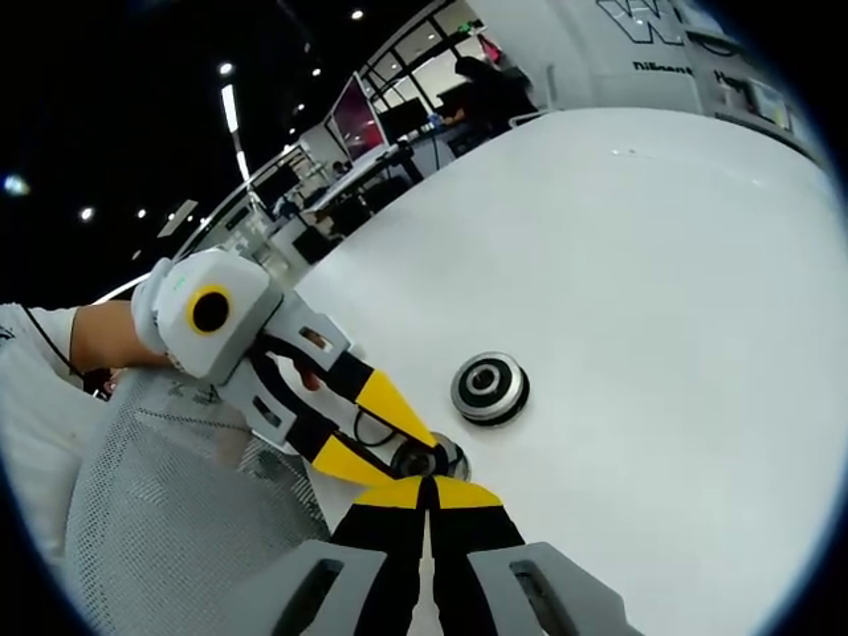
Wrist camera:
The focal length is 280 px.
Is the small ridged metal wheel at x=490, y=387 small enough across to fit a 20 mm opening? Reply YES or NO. NO
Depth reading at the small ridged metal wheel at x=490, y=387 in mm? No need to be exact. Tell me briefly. I'd say 146 mm.
